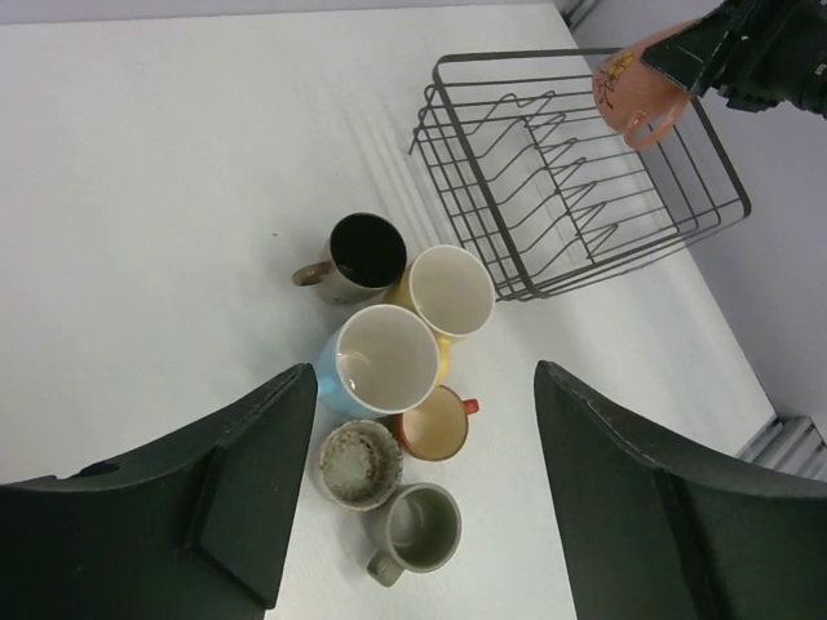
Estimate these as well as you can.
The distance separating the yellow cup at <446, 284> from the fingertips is 31.1cm.
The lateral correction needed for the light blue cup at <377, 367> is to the left.
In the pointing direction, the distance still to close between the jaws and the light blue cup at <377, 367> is 17.0cm.
